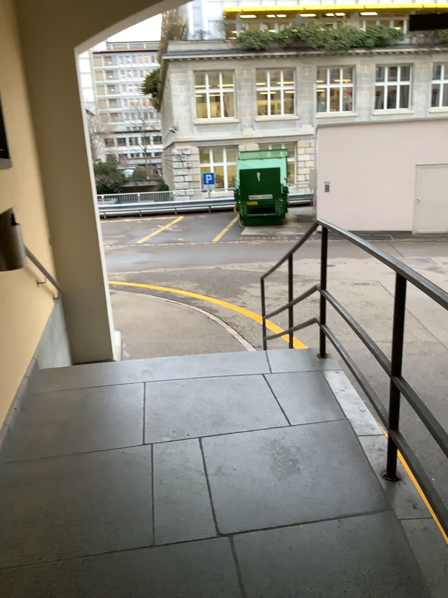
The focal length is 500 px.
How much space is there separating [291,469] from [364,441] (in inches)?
16.4

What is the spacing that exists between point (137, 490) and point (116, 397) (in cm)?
93

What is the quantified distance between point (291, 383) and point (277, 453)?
0.77 m

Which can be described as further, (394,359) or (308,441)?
(308,441)

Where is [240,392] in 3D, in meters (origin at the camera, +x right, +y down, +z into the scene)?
(0.10, 0.60, 2.99)

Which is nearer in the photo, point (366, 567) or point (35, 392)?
point (366, 567)

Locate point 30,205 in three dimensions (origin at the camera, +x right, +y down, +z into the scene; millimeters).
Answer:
(-1495, -673, 3857)

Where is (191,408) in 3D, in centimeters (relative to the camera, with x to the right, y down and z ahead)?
(-18, 66, 282)

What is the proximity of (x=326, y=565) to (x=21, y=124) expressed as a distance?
133 inches

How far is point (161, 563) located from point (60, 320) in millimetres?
2874

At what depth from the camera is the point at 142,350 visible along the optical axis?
394 cm

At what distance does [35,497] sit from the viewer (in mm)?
2127

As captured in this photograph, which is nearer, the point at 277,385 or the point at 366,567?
the point at 366,567

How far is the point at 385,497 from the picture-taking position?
2041mm

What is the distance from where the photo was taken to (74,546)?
185 centimetres

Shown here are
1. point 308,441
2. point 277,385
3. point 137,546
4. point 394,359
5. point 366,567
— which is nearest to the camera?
point 366,567

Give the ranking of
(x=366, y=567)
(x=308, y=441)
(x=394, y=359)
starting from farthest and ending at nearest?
(x=308, y=441) > (x=394, y=359) > (x=366, y=567)

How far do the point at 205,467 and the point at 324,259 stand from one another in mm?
1517

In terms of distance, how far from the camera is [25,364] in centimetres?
283

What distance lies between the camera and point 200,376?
3.22 metres

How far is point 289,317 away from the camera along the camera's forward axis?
3.76 m

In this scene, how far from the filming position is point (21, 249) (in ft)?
9.07

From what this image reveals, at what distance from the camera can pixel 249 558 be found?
1.76 meters
